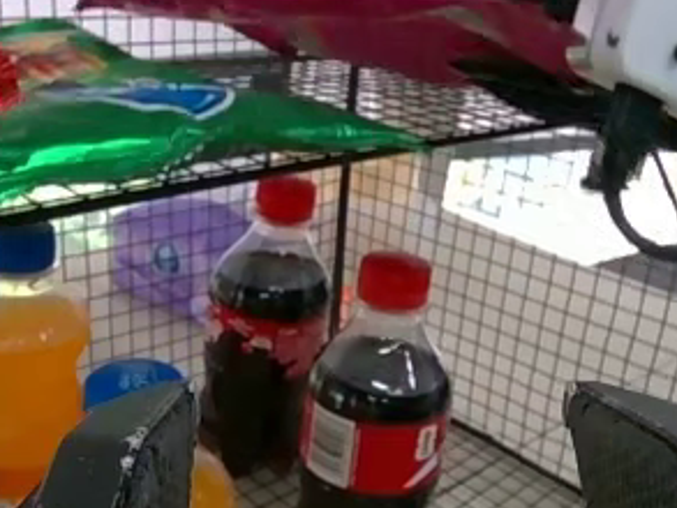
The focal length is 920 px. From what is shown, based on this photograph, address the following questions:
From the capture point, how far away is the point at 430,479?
1.208ft

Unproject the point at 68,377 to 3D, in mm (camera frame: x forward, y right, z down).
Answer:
(314, -95, 43)

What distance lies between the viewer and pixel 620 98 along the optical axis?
0.30m

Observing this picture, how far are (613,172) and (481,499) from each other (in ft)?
0.75

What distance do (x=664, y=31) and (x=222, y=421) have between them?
0.26 meters

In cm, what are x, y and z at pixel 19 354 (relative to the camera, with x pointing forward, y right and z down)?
(29.7, -10.6, 3.3)

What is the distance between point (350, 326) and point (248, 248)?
76mm

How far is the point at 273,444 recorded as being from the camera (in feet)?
1.44

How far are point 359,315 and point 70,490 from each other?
0.968ft

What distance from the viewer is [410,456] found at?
0.35 meters

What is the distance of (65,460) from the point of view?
0.07m

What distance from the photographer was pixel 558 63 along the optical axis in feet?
1.04

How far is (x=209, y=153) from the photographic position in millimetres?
227

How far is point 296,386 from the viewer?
0.42 m

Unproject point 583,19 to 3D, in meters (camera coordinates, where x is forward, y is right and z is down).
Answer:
(0.303, 0.078, -0.075)

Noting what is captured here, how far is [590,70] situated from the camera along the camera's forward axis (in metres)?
0.30
